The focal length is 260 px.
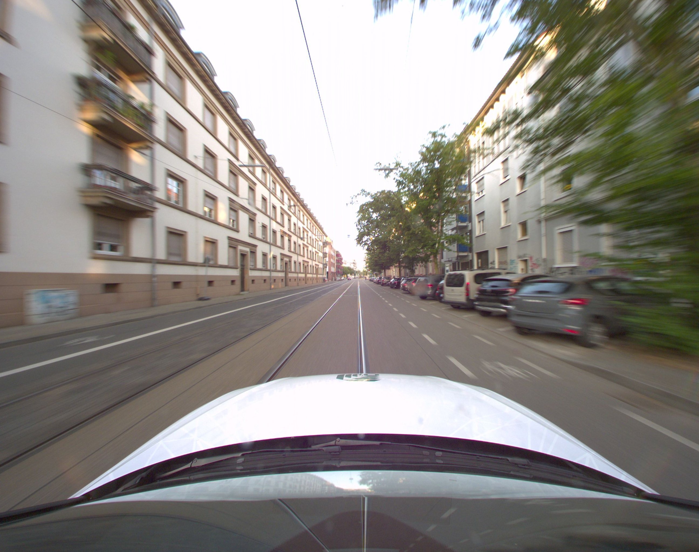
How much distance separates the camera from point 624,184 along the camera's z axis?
4.01 m

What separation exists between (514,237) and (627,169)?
15299 millimetres

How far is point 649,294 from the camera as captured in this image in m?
4.90

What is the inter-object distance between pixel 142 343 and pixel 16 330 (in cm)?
472

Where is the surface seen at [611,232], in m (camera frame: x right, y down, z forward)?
(4.69, -0.76, 4.77)

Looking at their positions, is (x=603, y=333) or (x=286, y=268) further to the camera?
(x=286, y=268)

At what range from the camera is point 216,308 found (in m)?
13.4

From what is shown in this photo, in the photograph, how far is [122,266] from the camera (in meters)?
11.7

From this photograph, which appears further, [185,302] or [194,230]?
[194,230]

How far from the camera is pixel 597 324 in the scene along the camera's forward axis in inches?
218

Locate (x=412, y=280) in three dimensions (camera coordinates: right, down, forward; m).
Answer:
(4.65, 0.47, 20.94)

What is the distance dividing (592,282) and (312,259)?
56.0 meters

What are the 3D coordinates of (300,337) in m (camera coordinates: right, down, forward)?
(-1.33, 1.54, 6.48)

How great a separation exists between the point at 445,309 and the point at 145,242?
14.9m

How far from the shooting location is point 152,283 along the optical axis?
13.3 m

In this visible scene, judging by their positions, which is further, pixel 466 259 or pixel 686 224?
pixel 466 259

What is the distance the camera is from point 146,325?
28.1 feet

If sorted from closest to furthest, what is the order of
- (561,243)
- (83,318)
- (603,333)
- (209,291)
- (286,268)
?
(603,333)
(83,318)
(561,243)
(209,291)
(286,268)

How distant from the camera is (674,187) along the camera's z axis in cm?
405

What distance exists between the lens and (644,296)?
5.00 metres

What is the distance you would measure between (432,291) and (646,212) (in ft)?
39.9

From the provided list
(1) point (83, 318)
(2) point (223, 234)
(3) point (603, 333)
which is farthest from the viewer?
(2) point (223, 234)

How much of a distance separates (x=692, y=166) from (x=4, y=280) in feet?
51.8
